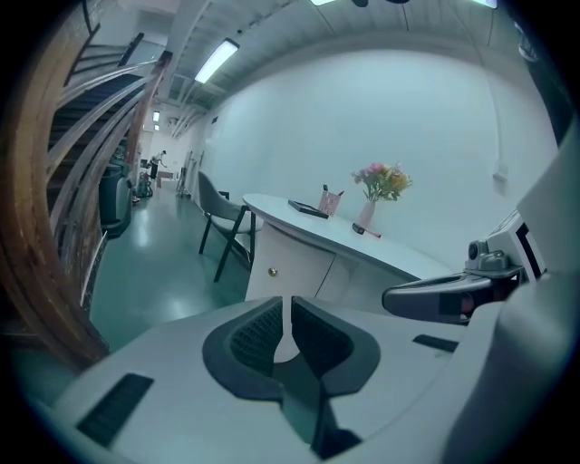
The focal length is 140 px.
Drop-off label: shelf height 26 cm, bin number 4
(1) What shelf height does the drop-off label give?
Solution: The label gives a shelf height of 26 cm.
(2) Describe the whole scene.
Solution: A wide-angle view shows an indoor room with a green floor, pale walls and a wooden post with railings on the left. A white desk with a few items on it stands against the wall, with a chair beside it. Dark gripper jaws are in the foreground, and a long passage stretches into the background.
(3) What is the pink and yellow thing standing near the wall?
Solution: A bouquet of flowers
(4) Less than 100cm from the camera: is that where the point at (x=324, y=210) is? Write 1 for yes and 0 for no.
Solution: 1
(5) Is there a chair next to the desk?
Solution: Yes, there is.
